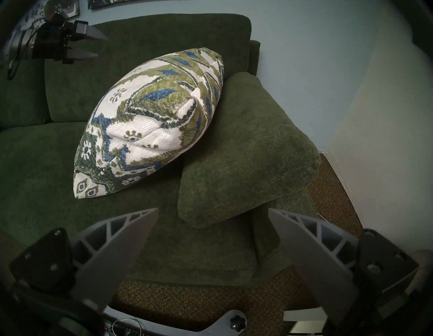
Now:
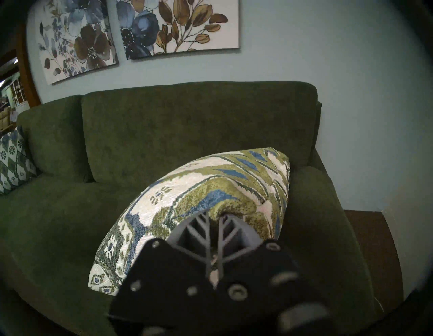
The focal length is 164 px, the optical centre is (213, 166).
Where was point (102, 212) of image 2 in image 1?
[61, 139]
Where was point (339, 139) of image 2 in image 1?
[279, 80]
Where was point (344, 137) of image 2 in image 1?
[283, 78]
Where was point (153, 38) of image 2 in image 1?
out of view
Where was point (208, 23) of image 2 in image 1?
out of view
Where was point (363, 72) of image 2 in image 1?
[298, 20]
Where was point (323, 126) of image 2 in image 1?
[264, 68]
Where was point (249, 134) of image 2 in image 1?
hidden
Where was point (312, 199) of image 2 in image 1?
[241, 84]
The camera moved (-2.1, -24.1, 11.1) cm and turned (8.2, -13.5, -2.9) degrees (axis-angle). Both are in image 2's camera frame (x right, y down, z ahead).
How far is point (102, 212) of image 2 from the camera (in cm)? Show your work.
In image 1: (61, 139)
Lens distortion: too large to triangulate
Depth ≈ 64.1 cm
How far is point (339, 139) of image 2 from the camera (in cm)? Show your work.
In image 1: (279, 80)
Lens distortion: too large to triangulate
Depth ≈ 84.8 cm
